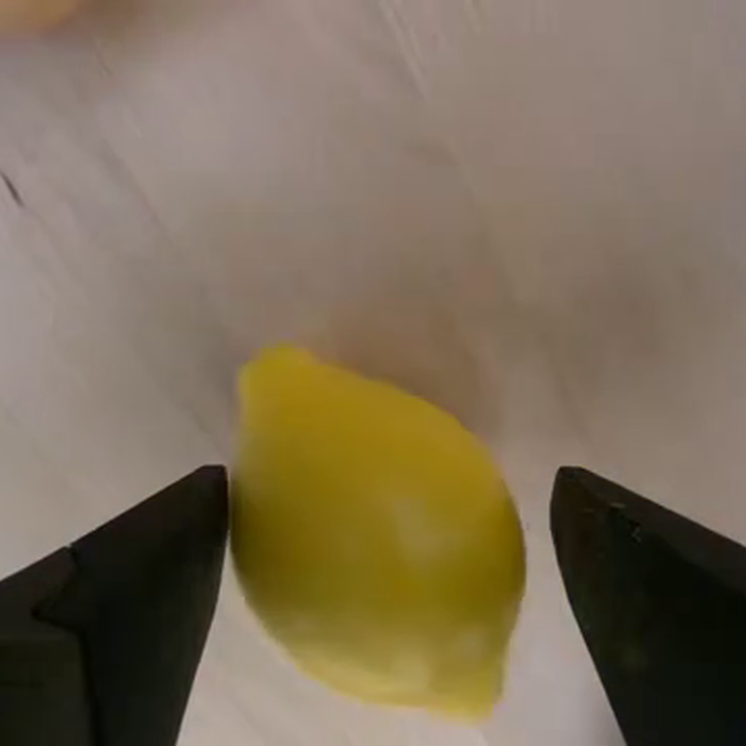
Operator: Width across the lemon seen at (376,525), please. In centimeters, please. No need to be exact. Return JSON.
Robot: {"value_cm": 4}
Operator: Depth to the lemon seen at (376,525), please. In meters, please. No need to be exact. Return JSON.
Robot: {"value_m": 0.09}
